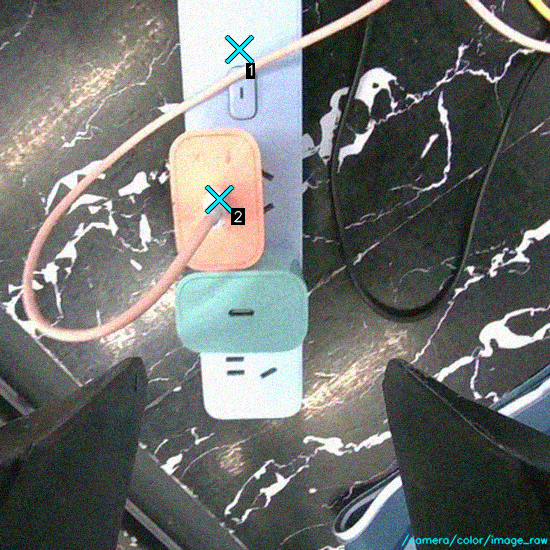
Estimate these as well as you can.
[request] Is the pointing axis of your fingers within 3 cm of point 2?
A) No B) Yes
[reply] A)
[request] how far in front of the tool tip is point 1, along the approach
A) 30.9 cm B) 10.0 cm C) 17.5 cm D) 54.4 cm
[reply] B)
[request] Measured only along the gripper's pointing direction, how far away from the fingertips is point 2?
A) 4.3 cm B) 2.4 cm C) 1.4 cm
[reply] B)
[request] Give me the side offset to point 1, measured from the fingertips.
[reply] left: 0.9 cm
